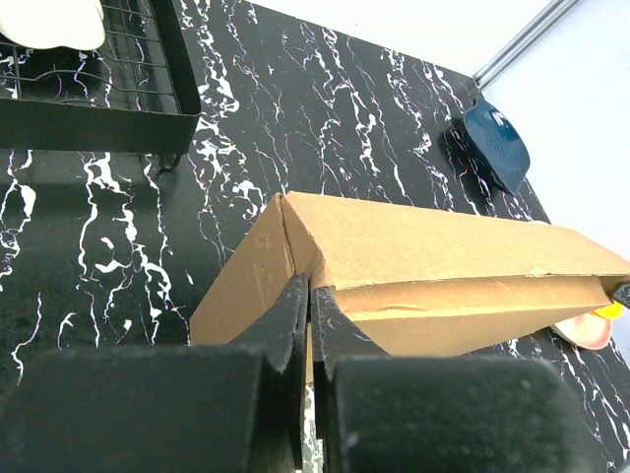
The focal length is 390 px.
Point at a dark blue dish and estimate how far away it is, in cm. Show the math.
Location: (502, 155)
Edges: (471, 108), (520, 184)
Size in pixels = sqrt((520 - 471)**2 + (184 - 108)**2) = 90 px
Physical size ~ 15.8 cm
Distance = focal length * physical size / size in pixels = 390 * 15.8 / 90 = 68.5 cm
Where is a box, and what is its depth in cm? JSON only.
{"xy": [463, 260], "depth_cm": 17.7}
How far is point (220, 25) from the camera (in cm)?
48.5
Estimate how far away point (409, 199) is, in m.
0.51
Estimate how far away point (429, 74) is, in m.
0.71
